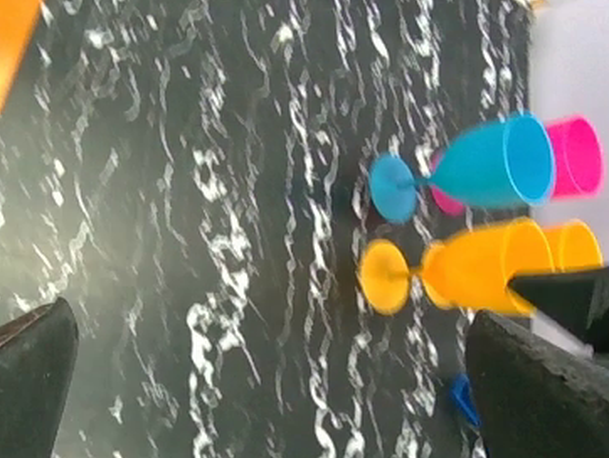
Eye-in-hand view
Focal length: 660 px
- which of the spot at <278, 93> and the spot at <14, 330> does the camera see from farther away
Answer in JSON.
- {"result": "spot at <278, 93>"}
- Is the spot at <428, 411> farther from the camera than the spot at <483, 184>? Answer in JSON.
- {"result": true}
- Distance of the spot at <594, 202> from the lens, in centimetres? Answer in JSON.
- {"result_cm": 90.7}
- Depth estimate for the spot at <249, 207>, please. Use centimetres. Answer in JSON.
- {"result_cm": 58.9}
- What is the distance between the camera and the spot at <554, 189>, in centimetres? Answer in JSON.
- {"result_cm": 67.8}
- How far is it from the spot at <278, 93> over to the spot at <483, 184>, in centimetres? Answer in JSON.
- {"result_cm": 20.9}
